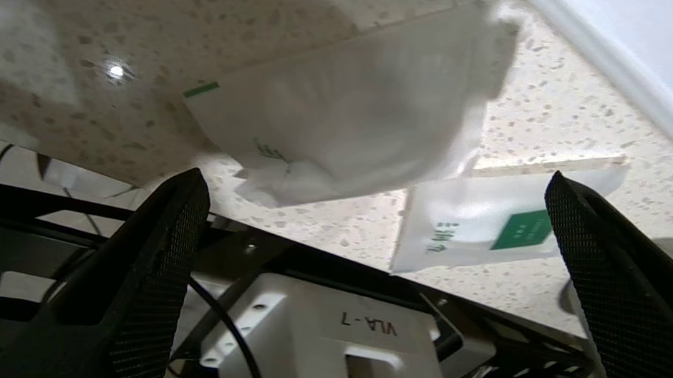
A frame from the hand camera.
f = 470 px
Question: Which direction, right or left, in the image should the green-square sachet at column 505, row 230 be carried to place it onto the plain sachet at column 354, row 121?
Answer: Left.

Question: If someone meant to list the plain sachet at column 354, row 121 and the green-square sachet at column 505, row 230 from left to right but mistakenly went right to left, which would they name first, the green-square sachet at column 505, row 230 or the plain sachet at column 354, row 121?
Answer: The green-square sachet.

